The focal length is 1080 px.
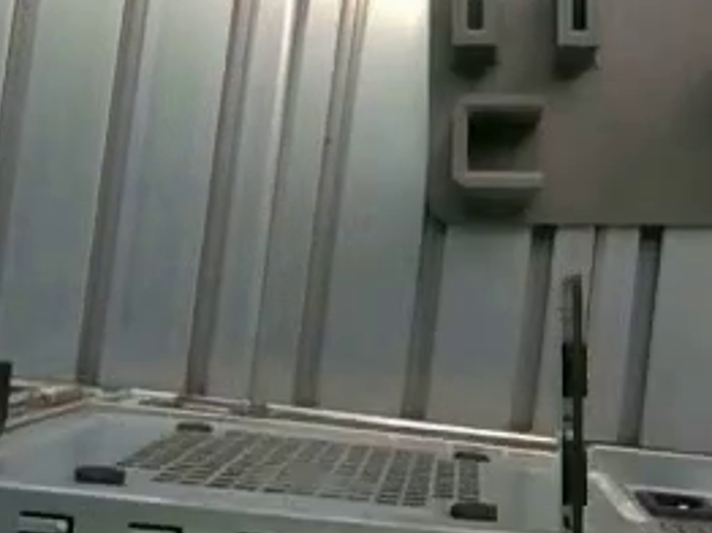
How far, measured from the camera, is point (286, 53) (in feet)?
1.306

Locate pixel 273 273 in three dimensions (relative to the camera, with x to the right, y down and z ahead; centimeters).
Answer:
(-2.9, 0.2, 39.6)

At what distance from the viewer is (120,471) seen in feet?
0.812

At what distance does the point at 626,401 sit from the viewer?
1.266 ft

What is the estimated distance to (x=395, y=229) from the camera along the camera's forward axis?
0.393 meters

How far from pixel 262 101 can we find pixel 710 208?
0.167 meters

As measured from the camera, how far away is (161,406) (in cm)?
36.2

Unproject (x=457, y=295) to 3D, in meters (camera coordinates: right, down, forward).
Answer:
(0.037, 0.010, 0.390)

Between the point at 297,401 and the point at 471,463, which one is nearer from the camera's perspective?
the point at 471,463

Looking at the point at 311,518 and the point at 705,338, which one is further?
the point at 705,338

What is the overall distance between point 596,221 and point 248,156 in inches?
5.03

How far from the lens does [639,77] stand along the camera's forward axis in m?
0.381

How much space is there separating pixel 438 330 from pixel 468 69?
0.310ft

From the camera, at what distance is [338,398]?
1.289ft

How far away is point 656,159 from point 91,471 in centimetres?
23.0

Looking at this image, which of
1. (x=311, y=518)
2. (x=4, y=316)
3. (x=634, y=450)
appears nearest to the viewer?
(x=311, y=518)

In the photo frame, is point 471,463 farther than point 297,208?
No

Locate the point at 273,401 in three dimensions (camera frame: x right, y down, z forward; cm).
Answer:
(-2.9, 4.8, 39.5)

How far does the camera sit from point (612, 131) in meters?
0.382

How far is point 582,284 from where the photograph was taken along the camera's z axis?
38.5 cm

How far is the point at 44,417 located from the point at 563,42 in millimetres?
201

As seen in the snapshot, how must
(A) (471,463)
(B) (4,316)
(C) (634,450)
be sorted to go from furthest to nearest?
(B) (4,316) > (C) (634,450) > (A) (471,463)

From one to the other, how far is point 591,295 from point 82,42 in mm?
206
